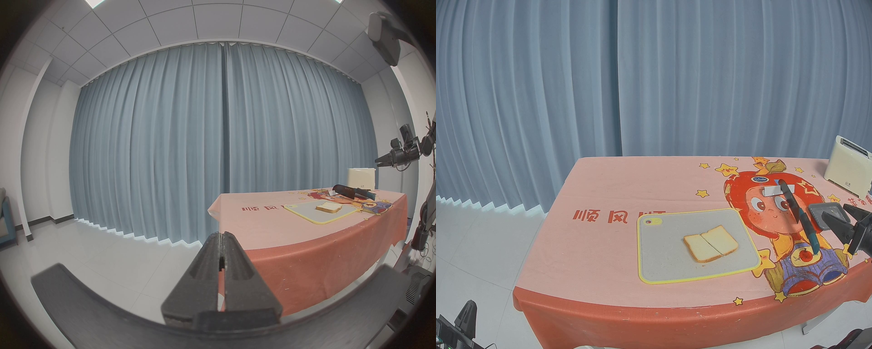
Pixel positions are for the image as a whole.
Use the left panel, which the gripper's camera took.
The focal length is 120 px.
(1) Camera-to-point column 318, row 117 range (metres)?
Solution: 1.18 m
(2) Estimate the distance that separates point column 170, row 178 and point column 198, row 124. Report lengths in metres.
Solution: 0.69 m
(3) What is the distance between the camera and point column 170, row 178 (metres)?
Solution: 1.28 m
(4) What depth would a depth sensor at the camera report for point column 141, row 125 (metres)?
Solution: 1.25 m
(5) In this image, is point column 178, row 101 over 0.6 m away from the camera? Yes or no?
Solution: yes
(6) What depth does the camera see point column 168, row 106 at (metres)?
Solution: 1.22 m
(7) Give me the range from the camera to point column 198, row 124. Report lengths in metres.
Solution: 1.23 m
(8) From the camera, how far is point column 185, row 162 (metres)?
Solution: 1.25 m
